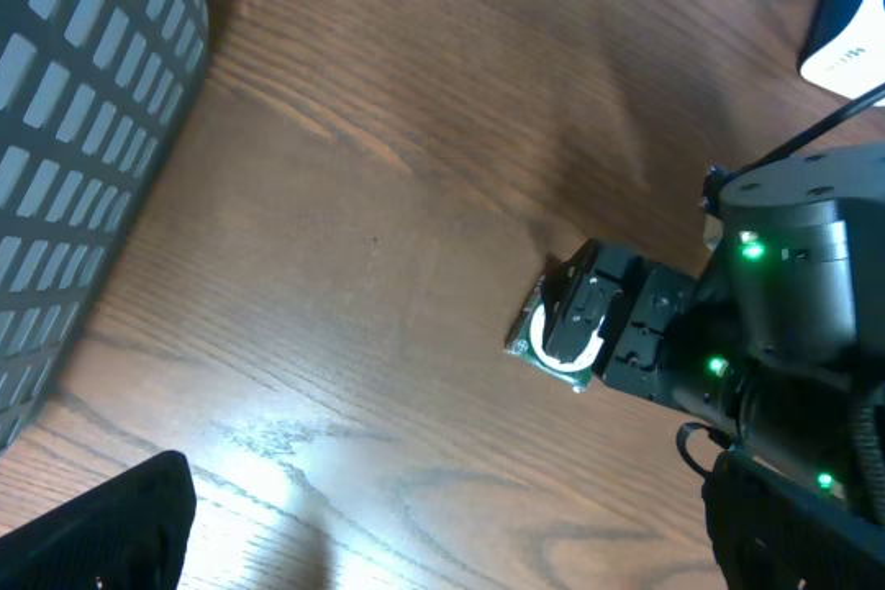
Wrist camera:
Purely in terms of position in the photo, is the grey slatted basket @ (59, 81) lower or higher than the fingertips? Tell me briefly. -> In the photo, the grey slatted basket @ (59, 81) appears higher than the fingertips.
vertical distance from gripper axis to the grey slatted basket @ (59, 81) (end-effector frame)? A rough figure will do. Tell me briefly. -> Looks like 2 inches up.
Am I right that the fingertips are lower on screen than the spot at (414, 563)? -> No.
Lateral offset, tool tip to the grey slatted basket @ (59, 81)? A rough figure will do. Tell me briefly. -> Something like 6 inches left.
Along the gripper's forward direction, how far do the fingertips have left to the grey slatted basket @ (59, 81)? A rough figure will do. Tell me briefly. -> 6 inches along the approach axis.
